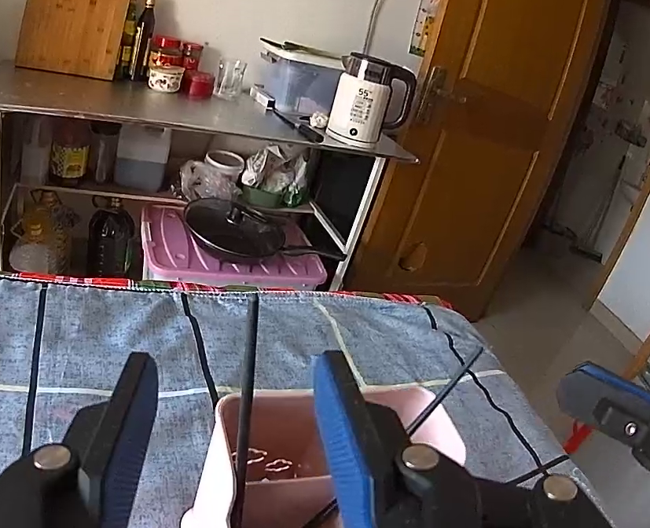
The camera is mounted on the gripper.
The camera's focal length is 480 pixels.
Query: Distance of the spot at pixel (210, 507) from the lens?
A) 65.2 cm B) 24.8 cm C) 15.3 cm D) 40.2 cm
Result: B
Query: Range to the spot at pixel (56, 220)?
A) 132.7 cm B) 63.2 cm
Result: A
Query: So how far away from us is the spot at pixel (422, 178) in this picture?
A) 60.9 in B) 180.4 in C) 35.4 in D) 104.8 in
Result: A
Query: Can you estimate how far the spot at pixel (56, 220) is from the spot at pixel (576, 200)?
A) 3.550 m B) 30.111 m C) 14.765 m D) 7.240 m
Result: A
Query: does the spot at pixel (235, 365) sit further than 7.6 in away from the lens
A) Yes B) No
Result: A
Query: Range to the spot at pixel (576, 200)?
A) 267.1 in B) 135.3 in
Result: B
